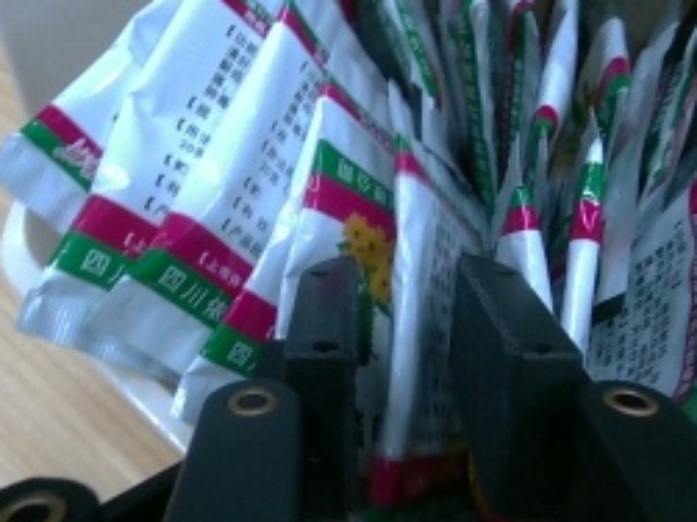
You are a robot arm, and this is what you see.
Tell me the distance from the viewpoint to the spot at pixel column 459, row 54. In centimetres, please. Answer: 12.4 cm.
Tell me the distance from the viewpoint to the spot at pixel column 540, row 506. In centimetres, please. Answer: 7.4 cm.
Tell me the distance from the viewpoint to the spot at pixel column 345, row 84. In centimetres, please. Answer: 12.5 cm.
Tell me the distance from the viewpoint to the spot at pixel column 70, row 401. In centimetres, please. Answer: 15.9 cm.
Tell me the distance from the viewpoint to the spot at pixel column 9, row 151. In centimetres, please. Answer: 9.7 cm.
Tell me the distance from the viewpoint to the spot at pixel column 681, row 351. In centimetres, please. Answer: 9.3 cm.
